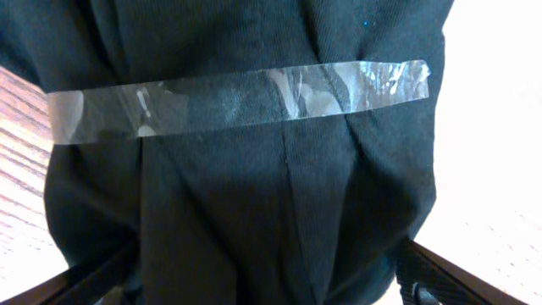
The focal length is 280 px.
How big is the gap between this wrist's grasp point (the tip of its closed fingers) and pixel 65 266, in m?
0.10

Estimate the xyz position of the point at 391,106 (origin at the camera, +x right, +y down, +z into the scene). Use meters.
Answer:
(0.035, -0.014, 0.081)

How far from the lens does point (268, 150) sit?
7.7 centimetres

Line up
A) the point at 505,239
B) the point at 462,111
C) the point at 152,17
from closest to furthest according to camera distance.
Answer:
1. the point at 152,17
2. the point at 462,111
3. the point at 505,239

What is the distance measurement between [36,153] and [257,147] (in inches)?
3.70

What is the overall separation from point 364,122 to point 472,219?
0.11 meters

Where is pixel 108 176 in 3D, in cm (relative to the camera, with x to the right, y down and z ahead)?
(-4.5, 0.6, 7.6)

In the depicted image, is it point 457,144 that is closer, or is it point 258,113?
point 258,113

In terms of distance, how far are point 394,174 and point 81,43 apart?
9.3 centimetres

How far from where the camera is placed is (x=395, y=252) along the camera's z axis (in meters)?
0.09

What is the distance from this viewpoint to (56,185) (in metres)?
0.07

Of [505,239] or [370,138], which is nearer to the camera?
[370,138]

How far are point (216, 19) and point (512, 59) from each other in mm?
130

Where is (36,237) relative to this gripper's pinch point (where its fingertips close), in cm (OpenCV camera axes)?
(-10.0, 0.2, 2.1)

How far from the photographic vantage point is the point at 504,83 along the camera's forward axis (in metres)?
0.12

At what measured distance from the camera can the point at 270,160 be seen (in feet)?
0.25

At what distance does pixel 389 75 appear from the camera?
0.08 metres

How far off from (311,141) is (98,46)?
0.202 ft

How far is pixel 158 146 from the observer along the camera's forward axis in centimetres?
7.5

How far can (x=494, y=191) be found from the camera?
0.457ft

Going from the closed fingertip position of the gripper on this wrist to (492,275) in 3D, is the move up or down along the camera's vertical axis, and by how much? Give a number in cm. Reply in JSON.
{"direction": "down", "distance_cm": 3.7}

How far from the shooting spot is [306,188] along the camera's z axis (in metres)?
0.08

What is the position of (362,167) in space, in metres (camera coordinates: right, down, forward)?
(0.028, 0.004, 0.084)

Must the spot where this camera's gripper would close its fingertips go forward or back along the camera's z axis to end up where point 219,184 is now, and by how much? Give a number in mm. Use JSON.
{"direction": "back", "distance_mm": 19}

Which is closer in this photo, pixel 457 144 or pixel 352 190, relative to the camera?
pixel 352 190

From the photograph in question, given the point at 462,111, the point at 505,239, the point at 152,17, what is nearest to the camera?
the point at 152,17

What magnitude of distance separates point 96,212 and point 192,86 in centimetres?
4.5
